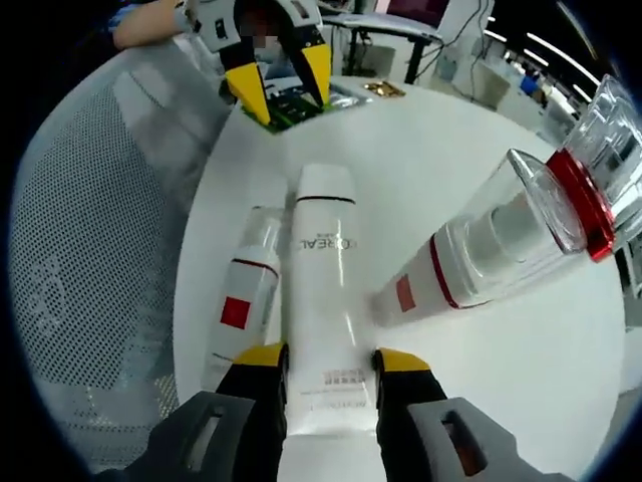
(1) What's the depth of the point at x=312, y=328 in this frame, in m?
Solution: I'd estimate 0.107 m.
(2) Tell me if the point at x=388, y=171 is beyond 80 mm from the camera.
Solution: Yep.
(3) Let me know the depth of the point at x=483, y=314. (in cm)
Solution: Somewhere near 13.8 cm.
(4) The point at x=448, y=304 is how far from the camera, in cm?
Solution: 6.0 cm.
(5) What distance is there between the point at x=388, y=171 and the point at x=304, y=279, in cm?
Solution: About 13.9 cm, straight-line.
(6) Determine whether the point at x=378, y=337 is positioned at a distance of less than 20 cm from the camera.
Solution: Yep.
